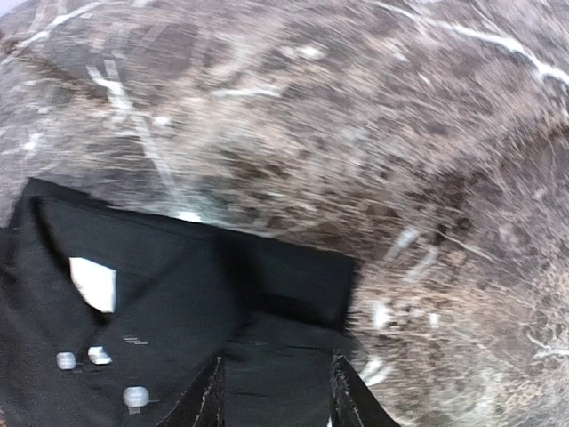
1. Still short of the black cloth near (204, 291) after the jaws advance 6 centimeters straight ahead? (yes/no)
no
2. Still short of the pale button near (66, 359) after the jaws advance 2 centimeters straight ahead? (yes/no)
yes
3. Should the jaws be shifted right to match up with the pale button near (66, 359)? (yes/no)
no
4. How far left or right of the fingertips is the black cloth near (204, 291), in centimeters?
3.3 centimeters to the left to line up with the black cloth near (204, 291).
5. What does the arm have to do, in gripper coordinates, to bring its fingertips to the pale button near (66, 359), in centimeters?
Measured from the fingertips in the gripper frame, the pale button near (66, 359) lies 13.8 centimeters to the left, 6.4 centimeters down and 3.2 centimeters forward.
